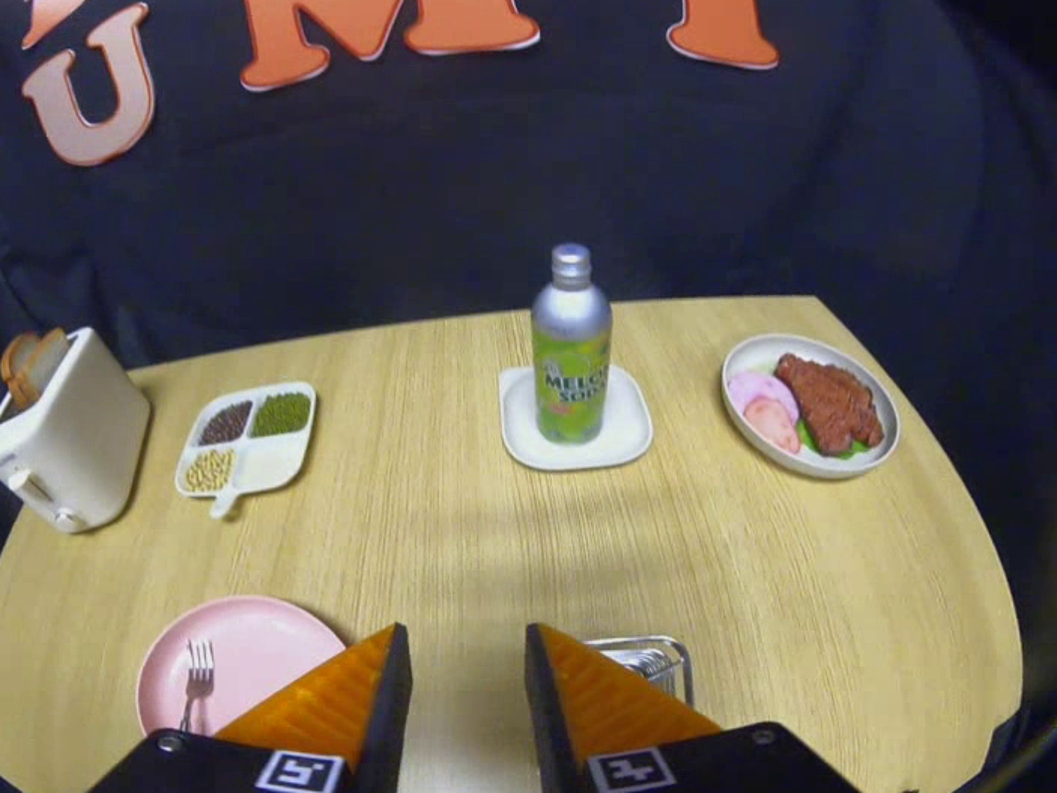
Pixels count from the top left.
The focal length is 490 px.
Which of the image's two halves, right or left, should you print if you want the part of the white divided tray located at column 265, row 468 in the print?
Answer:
Left.
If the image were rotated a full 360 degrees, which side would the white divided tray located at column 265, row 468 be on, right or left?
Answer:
Left.
